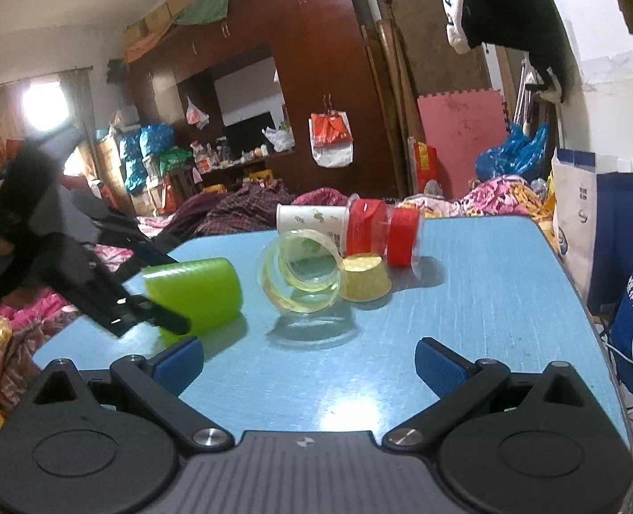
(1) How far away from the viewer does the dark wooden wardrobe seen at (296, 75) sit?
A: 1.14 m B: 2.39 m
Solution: B
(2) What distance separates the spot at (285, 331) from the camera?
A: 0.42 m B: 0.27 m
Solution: B
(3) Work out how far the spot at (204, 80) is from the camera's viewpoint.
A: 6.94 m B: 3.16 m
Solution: B
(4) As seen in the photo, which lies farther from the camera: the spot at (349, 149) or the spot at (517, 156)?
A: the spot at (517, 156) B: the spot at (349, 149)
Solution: B
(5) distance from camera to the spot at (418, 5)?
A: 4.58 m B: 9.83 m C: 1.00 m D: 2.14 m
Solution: D
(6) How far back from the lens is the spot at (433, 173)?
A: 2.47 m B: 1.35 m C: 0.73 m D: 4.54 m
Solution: A
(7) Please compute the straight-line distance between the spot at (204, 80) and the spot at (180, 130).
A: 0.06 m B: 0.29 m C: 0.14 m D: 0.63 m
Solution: D
